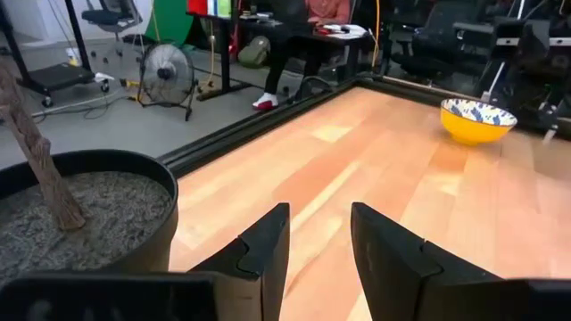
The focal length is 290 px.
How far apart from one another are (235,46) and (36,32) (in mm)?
2729

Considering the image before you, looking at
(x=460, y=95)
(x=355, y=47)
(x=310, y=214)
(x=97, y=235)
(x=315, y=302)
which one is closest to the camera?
(x=97, y=235)

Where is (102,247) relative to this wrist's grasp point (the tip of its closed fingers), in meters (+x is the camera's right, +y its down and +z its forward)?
(-0.113, 0.027, 0.049)

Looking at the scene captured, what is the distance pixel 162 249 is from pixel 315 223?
18.1 cm

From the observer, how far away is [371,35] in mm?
2183

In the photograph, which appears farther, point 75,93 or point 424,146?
point 75,93

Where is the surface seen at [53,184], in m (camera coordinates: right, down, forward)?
(-0.120, 0.011, 0.147)

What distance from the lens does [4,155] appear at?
6.211 ft

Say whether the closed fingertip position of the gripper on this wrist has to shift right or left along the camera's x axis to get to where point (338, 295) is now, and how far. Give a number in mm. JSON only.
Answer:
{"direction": "right", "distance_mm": 32}

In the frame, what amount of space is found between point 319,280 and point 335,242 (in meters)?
0.050

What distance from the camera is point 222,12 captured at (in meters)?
2.350

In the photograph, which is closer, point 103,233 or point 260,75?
point 103,233

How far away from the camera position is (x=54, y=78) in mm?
2559

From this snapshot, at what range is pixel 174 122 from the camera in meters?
2.527

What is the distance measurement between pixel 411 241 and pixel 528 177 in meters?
0.492

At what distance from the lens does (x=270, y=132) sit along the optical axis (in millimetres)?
493

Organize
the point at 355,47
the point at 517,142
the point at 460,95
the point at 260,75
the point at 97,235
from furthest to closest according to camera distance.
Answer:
the point at 260,75, the point at 355,47, the point at 460,95, the point at 517,142, the point at 97,235

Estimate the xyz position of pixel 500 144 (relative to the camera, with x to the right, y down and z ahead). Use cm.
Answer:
(39.4, -3.7, 53.2)

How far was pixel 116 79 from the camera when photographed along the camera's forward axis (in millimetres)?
3174

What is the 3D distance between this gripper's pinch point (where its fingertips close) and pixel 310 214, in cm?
22.0

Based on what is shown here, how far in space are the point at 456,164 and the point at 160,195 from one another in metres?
0.434

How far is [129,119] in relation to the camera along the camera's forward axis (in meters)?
2.515

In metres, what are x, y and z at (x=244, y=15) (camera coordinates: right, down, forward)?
(-0.382, -1.280, 2.485)

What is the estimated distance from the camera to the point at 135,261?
0.146 metres

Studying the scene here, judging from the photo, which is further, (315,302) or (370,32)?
(370,32)

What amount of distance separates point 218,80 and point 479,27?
2949 mm

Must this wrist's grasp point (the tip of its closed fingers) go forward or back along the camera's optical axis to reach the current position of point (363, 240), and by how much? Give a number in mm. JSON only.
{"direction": "back", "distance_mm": 21}
